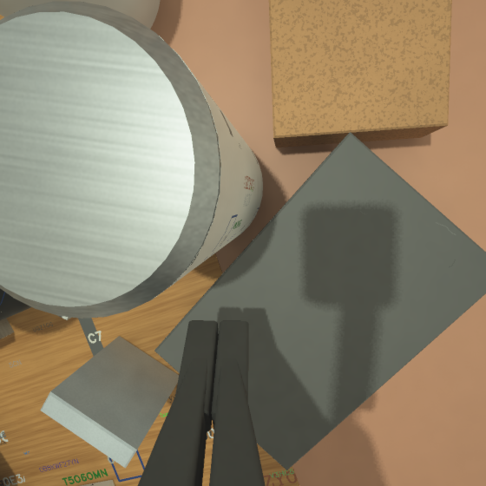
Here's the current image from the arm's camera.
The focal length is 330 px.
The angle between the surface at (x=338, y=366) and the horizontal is 0 deg.
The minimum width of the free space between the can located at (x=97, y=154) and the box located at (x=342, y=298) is 7 mm.
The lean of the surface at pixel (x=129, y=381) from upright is 0 deg.
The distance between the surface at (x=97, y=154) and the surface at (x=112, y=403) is 137 mm.
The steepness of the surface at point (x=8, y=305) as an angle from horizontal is 89 deg.
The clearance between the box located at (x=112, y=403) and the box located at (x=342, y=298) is 31 mm.
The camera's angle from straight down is 11 deg.
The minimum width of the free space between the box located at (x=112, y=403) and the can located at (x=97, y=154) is 74 mm.
